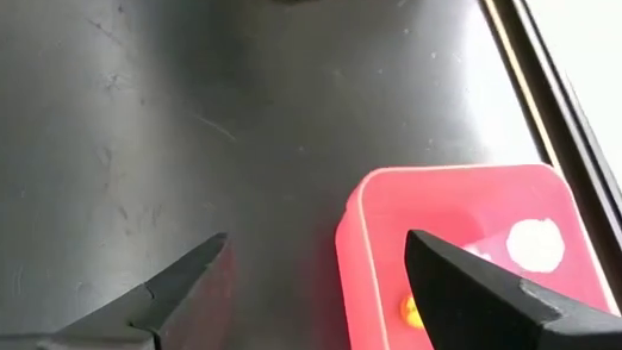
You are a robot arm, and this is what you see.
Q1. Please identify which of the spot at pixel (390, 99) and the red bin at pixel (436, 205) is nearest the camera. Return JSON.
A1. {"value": "red bin at pixel (436, 205)"}

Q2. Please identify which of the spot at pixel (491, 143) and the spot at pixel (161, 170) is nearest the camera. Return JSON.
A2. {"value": "spot at pixel (161, 170)"}

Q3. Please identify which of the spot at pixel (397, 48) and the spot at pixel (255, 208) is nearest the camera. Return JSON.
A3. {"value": "spot at pixel (255, 208)"}

